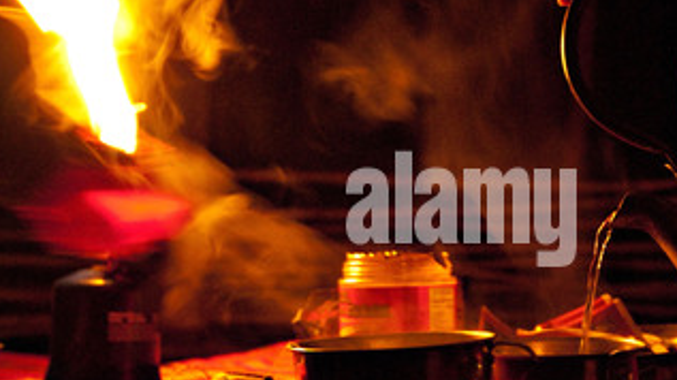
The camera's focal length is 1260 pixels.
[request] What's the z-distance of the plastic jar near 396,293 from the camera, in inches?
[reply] 35.8 inches.
